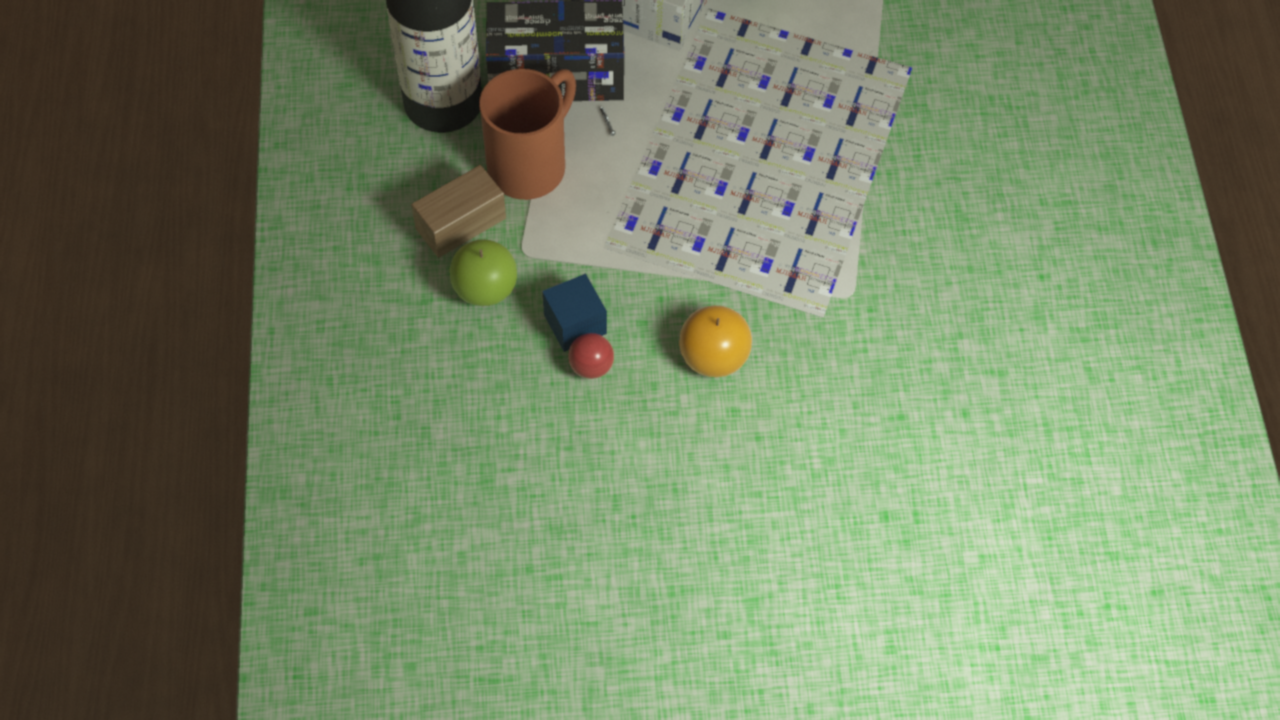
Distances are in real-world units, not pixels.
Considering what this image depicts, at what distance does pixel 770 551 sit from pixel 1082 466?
0.283m

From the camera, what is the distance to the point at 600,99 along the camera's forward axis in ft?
5.509

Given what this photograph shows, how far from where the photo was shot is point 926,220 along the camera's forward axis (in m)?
1.626

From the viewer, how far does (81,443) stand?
7.418ft

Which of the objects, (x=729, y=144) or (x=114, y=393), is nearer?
(x=729, y=144)

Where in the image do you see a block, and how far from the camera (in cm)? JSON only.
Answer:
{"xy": [574, 310], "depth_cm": 152.6}

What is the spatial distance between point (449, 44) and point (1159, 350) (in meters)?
0.686

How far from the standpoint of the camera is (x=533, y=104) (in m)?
1.614

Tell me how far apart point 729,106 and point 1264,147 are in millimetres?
1159

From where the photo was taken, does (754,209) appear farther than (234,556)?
No

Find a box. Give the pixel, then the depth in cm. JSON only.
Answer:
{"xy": [560, 43], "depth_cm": 162.3}

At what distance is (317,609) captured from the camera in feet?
4.717

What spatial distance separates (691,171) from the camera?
1.645 meters

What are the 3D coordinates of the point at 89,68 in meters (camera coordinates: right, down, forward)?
(-0.796, -0.421, 2.543)

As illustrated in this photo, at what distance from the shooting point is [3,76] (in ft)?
8.314

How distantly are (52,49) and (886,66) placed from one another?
1.396 m

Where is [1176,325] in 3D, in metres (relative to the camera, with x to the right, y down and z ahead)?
(0.481, -0.031, 1.578)

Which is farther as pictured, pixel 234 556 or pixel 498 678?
pixel 234 556

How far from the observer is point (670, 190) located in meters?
1.635
